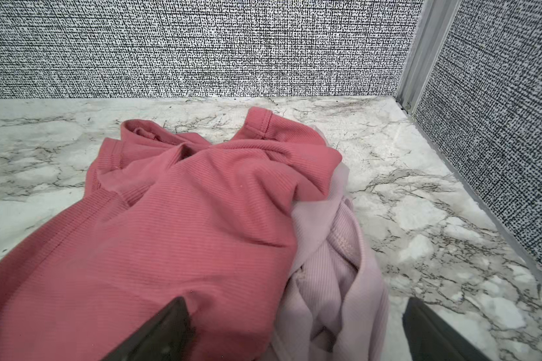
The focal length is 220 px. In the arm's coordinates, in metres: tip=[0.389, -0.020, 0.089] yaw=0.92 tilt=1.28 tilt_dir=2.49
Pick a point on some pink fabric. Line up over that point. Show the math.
Pink fabric: at (323, 352)
Spot straight below the gripper: (294, 329)
Offset right in the picture ≈ 0.016 m
Offset up in the picture ≈ -0.005 m
Picture right, in the arm's axes = (cos(yaw), sin(yaw)) = (cos(0.92), sin(0.92)) = (0.606, 0.796)
Picture up, in the arm's axes = (-sin(yaw), cos(yaw)) = (-0.796, 0.606)
Move = offset right × picture right + offset up × picture up = 0.016 × (0.606, 0.796) + (-0.005) × (-0.796, 0.606) = (0.014, 0.010) m
New position = tip + move = (0.389, -0.020) + (0.014, 0.010) = (0.403, -0.010) m
Distance to move = √(0.014² + 0.010²) = 0.017 m
Lined up before the move (within 0.02 m)? 0.017 < 0.02, so yes
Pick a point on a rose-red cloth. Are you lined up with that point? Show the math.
Rose-red cloth: at (179, 222)
Spot straight below the gripper: (294, 329)
Offset right in the picture ≈ -0.061 m
Offset up in the picture ≈ 0.038 m
Picture right, in the arm's axes = (cos(yaw), sin(yaw)) = (cos(0.92), sin(0.92)) = (0.606, 0.796)
Picture up, in the arm's axes = (-sin(yaw), cos(yaw)) = (-0.796, 0.606)
Move = offset right × picture right + offset up × picture up = -0.061 × (0.606, 0.796) + 0.038 × (-0.796, 0.606) = (-0.067, -0.026) m
New position = tip + move = (0.389, -0.020) + (-0.067, -0.026) = (0.322, -0.046) m
Distance to move = √((-0.067)² + (-0.026)²) = 0.072 m
Lined up (within 0.02 m)? 0.072 ≥ 0.02, so no
